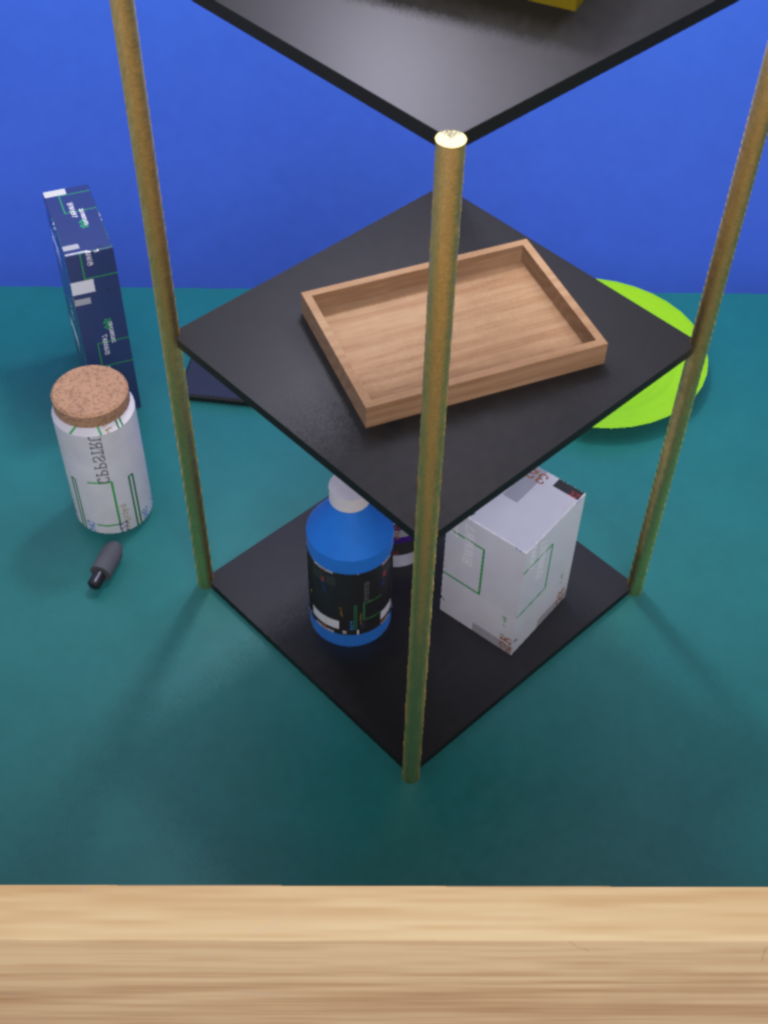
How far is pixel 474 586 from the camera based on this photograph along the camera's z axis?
965 mm

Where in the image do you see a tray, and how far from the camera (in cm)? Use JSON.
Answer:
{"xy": [490, 332], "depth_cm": 84.2}

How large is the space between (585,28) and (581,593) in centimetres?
53.2

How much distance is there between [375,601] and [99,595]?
0.237 m

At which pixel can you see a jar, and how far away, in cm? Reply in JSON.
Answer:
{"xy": [101, 448], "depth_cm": 99.3}

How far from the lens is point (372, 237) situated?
91.4 cm

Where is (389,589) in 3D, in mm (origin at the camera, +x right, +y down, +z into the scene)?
(4, 60, 972)

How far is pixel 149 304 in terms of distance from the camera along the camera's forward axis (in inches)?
50.25

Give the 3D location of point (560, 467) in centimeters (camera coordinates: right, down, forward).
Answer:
(15.9, -4.0, 113.6)

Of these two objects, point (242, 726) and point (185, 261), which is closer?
point (242, 726)

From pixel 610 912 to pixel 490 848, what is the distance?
0.454 m

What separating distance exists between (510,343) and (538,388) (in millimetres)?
43

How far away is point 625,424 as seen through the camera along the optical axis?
3.766 feet

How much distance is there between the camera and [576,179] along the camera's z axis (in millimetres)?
1485

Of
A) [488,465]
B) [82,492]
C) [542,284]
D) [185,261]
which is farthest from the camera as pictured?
[185,261]

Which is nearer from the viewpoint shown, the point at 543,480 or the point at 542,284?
the point at 542,284

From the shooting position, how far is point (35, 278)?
159.1 cm

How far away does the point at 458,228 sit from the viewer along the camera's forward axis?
1.835 feet

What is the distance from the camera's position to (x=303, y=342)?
0.837 metres
